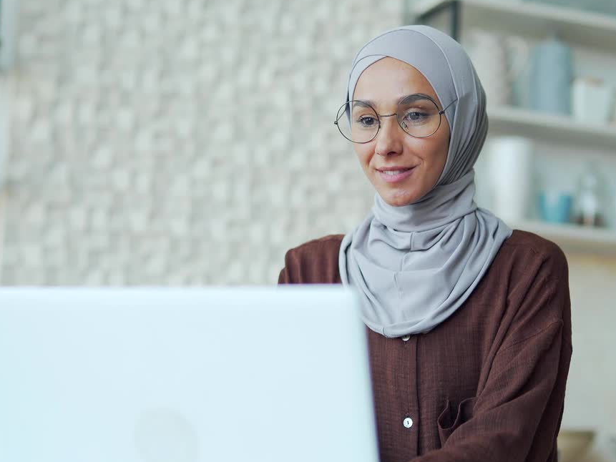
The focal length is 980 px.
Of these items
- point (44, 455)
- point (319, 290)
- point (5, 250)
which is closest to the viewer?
point (319, 290)

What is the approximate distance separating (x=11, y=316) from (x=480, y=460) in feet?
1.32

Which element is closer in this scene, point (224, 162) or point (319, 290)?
point (319, 290)

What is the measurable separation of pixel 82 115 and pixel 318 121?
0.60m

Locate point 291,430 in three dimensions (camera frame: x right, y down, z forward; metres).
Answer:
(-0.01, 0.12, 0.61)

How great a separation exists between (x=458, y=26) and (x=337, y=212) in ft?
1.92

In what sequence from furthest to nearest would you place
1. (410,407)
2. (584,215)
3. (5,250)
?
(584,215)
(5,250)
(410,407)

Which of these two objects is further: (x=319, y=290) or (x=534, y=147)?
(x=534, y=147)

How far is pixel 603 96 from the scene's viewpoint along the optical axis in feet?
9.07

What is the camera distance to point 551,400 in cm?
101

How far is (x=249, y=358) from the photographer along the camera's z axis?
0.61 meters

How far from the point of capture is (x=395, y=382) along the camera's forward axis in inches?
43.0

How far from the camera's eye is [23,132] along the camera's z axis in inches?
92.2

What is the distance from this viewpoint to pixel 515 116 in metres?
2.60

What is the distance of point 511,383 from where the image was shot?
94 cm

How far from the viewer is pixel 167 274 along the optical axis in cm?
243

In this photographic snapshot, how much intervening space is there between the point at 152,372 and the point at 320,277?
0.58 m

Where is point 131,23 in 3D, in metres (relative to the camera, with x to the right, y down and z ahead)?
(-0.44, -0.52, 2.47)

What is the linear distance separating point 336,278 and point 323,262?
3cm

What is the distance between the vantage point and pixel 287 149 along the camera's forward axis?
2.56 meters

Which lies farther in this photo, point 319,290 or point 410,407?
point 410,407

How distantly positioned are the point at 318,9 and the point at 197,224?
2.18 ft

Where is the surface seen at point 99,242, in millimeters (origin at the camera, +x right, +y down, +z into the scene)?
(-504, 29, 2384)
